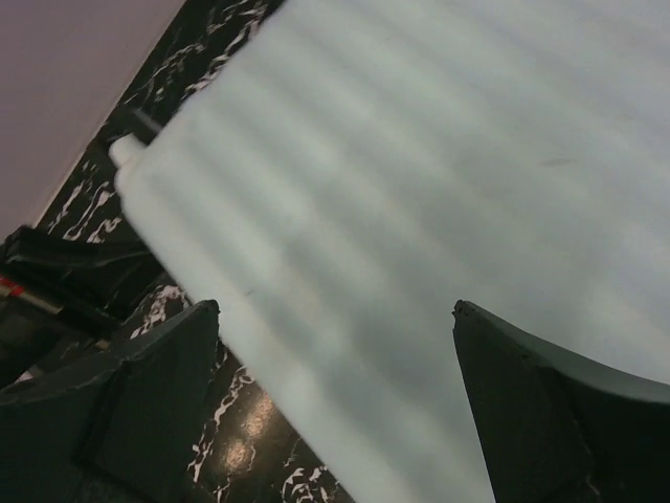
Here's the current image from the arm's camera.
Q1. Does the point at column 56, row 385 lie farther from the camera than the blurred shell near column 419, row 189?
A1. no

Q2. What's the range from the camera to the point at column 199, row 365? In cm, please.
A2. Roughly 12.7 centimetres from the viewpoint.

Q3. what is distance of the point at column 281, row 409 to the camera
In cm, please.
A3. It's 20.5 centimetres away.

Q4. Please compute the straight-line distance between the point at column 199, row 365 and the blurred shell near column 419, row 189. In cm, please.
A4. 13.1 centimetres or so.

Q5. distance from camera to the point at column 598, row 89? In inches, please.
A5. The point at column 598, row 89 sits about 7.5 inches away.

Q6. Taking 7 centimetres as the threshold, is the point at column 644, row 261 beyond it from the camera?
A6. yes

